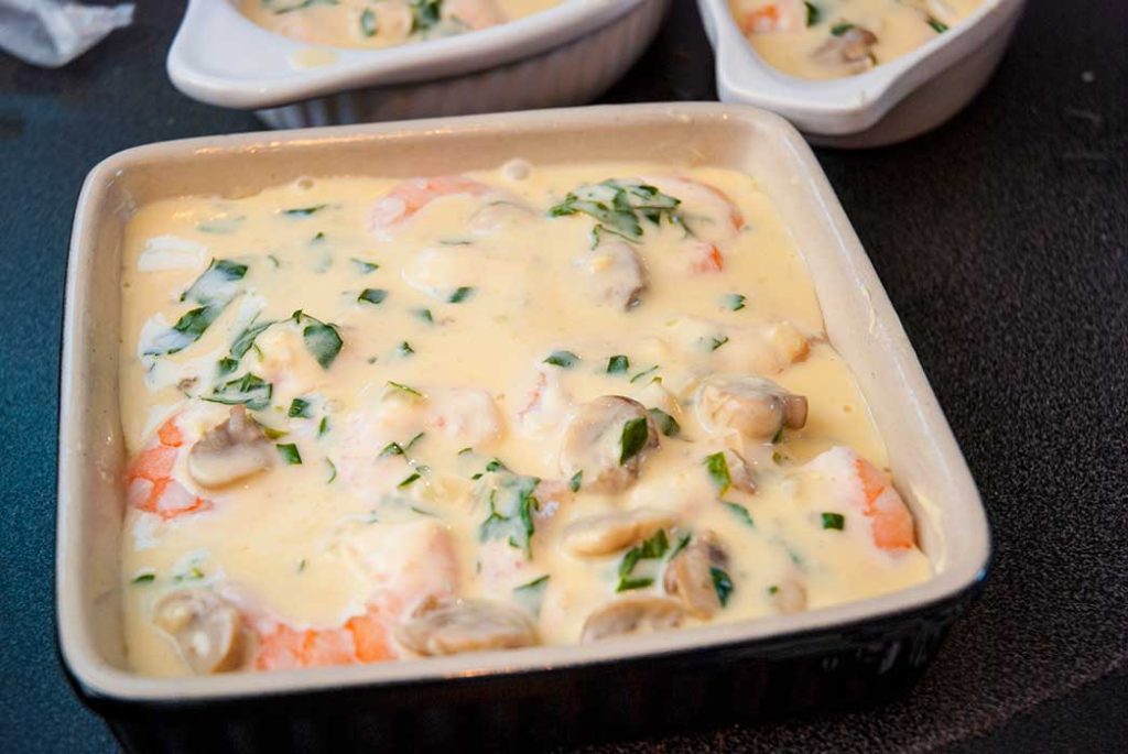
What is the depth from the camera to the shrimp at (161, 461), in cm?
52.6
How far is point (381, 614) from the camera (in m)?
0.491
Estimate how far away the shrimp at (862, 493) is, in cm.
51.4
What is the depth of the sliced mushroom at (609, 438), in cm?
51.9
